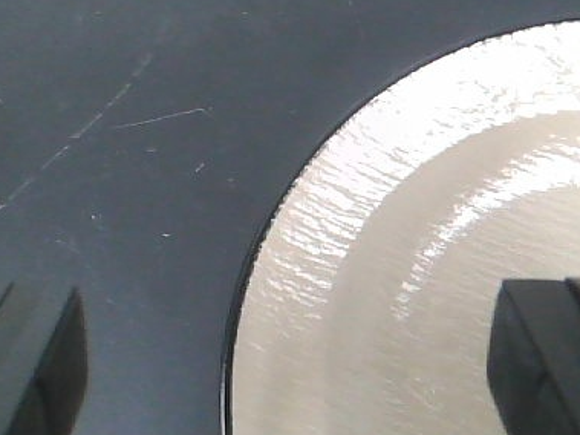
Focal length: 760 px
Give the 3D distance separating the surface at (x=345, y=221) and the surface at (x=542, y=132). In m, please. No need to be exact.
Approximately 0.07m.
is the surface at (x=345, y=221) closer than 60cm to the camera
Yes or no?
Yes.
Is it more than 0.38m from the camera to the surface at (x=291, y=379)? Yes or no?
No.
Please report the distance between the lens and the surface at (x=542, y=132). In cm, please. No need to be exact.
Approximately 24cm.
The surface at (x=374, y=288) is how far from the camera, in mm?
Approximately 247mm.
